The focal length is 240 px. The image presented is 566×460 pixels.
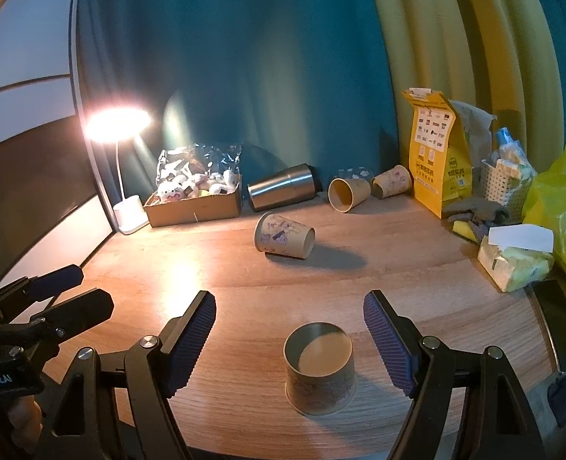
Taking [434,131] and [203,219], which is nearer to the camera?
[434,131]

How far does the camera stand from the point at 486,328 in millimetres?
203

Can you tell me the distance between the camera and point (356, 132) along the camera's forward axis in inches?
22.31

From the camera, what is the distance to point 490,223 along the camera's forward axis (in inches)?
11.76

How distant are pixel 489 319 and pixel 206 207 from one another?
0.593 metres

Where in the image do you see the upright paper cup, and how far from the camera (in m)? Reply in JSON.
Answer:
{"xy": [319, 368], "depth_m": 0.155}

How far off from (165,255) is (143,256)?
0.062 meters

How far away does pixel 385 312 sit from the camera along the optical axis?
0.093 metres

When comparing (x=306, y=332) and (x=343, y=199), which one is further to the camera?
(x=343, y=199)

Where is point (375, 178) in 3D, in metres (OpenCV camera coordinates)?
(0.219, -0.121, 0.537)

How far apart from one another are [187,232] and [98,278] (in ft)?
0.810

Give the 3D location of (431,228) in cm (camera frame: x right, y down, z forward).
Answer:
(28.8, -0.4, 40.8)

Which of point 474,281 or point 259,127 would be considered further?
point 259,127

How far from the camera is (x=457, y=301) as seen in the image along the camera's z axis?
255mm

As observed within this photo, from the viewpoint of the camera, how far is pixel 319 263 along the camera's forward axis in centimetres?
38.3

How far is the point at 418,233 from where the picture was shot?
1.325 ft

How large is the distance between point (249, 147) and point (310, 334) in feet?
1.815

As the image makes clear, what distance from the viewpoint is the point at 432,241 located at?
37.3 centimetres
